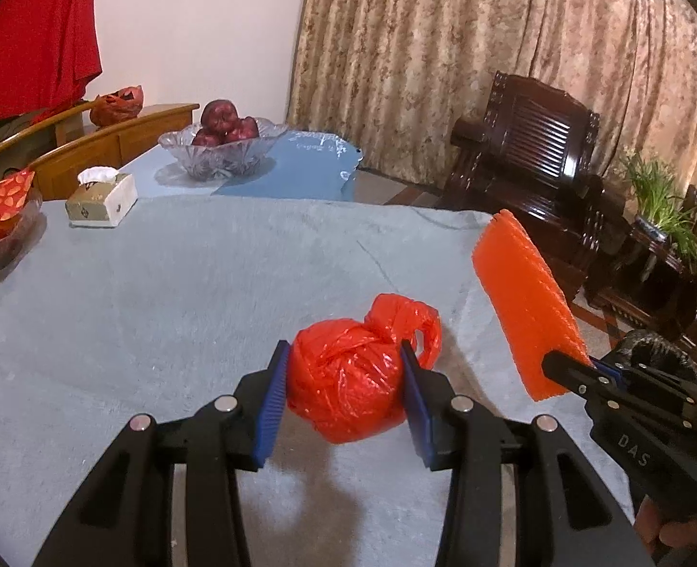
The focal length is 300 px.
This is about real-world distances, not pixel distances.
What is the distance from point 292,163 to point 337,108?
68.56 inches

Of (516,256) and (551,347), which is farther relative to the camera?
(516,256)

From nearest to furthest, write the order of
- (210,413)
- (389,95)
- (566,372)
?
(210,413)
(566,372)
(389,95)

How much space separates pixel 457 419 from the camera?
2.75 inches

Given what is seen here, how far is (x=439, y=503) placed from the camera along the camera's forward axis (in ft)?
0.499

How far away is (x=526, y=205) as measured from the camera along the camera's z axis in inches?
43.56

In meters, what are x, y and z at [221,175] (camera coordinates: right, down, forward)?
(-0.237, -0.201, 0.489)

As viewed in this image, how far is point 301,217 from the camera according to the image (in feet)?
1.265

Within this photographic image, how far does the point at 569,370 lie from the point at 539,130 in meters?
1.777

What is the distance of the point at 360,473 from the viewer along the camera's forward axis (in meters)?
0.168

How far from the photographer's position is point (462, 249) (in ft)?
1.258

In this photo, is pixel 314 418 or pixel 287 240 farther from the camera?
pixel 287 240

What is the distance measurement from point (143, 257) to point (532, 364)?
411mm

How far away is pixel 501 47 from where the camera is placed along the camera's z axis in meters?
1.210

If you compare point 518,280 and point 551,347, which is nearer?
point 551,347

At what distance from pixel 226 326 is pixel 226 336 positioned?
0.47 inches

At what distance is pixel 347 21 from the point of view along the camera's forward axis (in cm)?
155.0

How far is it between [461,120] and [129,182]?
3.921 feet

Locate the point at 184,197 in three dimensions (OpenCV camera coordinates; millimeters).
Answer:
(-263, -137, 409)

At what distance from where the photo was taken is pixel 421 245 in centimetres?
37.7

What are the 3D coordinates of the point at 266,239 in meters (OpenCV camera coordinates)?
(-0.101, -0.054, 0.353)

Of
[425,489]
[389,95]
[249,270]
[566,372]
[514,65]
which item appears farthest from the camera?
[389,95]

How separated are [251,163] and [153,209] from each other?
207 millimetres
